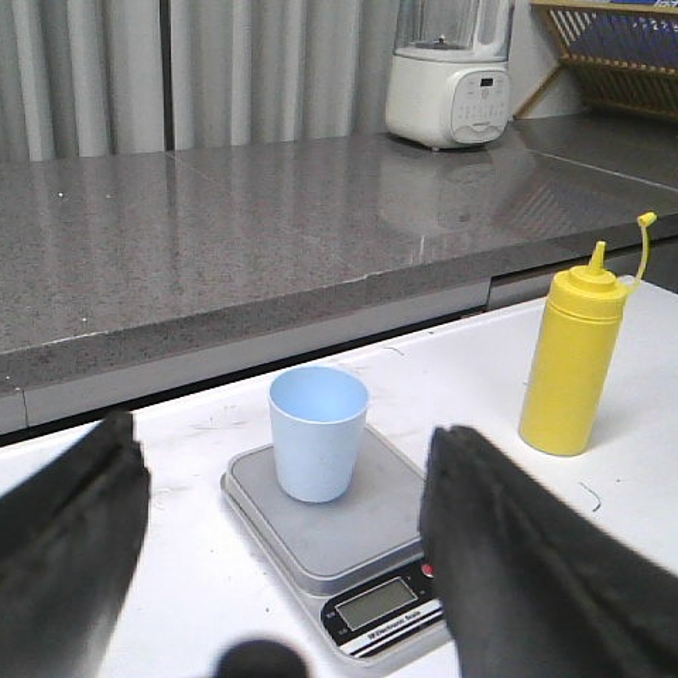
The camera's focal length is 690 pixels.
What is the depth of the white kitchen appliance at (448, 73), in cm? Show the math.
True size ≈ 21.8 cm
Opposite edges: (391, 72), (507, 75)
Size in pixels = √((507 − 391)² + (75 − 72)²) = 116 px
Distance = focal length × true size ÷ size in pixels = 690 × 21.8 ÷ 116 = 129.7 cm
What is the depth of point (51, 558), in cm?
7.9
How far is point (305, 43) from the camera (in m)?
1.343
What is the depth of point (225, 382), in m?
0.749
